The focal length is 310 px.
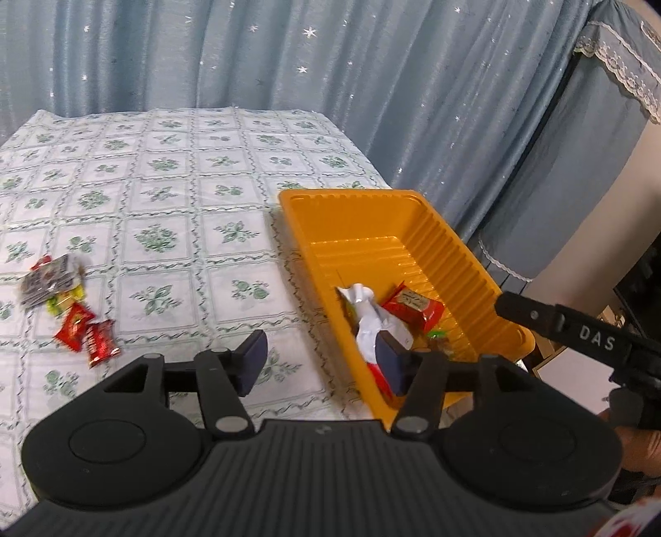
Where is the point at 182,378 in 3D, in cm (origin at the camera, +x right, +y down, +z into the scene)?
(-4.4, 3.7, 8.6)

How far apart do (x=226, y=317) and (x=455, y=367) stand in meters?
0.240

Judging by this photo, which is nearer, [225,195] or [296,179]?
[225,195]

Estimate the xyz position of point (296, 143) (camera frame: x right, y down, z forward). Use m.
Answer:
(-0.051, -0.232, 0.575)

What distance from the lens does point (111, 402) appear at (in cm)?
5.8

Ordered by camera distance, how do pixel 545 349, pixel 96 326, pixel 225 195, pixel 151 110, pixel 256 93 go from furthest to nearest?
pixel 545 349
pixel 256 93
pixel 151 110
pixel 225 195
pixel 96 326

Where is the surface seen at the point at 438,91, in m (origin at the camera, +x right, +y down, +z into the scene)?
(0.349, -0.514, 0.783)

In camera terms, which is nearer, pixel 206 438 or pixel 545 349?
pixel 206 438

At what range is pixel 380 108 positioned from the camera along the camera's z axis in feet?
2.889

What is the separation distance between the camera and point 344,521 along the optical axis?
36 millimetres

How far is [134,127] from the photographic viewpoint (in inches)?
19.54

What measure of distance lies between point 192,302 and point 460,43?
1.012 meters

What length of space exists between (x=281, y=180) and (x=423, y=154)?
0.836m

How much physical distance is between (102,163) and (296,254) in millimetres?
366

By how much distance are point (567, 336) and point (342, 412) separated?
0.191 metres

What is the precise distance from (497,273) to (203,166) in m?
1.254

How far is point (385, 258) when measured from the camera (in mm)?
406

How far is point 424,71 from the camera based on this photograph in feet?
2.453

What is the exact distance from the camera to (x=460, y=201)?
1.254m

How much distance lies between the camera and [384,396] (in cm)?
25.1

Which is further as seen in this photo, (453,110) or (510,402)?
(453,110)

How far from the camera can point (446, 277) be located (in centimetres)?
37.3

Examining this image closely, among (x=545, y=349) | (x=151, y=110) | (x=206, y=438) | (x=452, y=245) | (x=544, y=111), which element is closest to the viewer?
(x=206, y=438)
